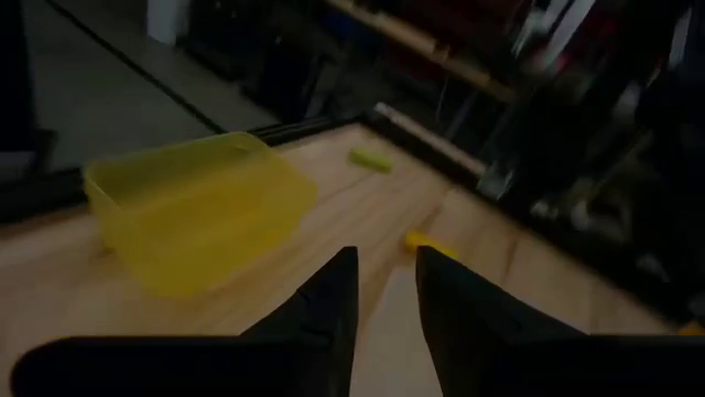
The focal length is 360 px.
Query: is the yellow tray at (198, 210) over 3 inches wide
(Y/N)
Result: Y
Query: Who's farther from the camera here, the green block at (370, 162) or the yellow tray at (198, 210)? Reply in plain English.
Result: Comparing the yellow tray at (198, 210) and the green block at (370, 162), the more distant object is the green block.
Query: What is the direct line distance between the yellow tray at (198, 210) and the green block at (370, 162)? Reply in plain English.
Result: The distance of the yellow tray at (198, 210) from the green block at (370, 162) is about 12.8 inches.
